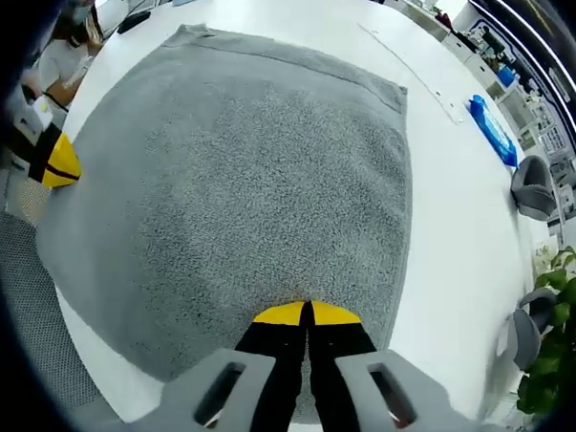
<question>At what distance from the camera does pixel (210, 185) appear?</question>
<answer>129mm.</answer>
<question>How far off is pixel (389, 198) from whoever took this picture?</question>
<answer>Its depth is about 143mm.</answer>
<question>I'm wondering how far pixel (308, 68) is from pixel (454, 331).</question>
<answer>Around 317mm, point to point.</answer>
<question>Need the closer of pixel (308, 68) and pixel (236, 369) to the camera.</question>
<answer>Pixel (236, 369).</answer>
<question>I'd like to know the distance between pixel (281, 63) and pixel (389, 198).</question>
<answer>Roughly 176mm.</answer>
